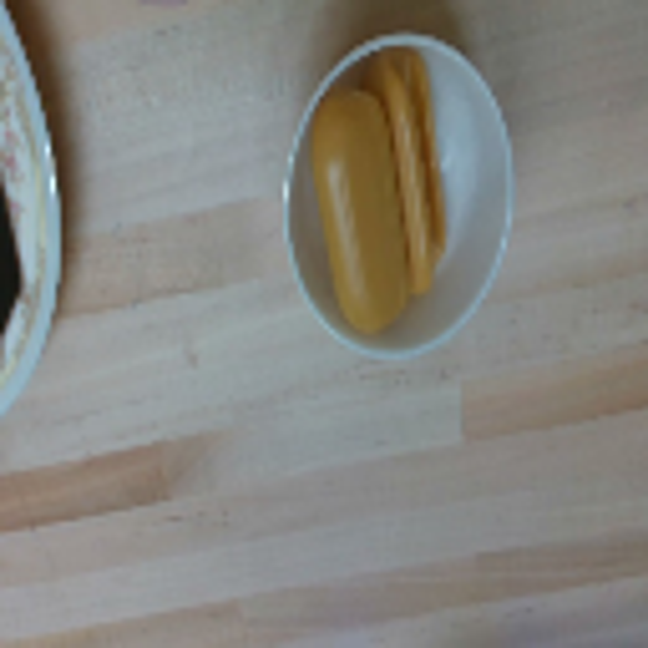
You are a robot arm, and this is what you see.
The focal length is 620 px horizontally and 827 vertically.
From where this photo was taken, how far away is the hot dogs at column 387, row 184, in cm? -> about 30.4cm
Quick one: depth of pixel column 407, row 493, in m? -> about 0.414m
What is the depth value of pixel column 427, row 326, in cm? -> about 31.8cm
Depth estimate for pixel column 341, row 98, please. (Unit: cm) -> about 29.3cm
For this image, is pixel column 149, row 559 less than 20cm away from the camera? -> no
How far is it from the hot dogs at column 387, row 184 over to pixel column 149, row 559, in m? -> about 0.264m
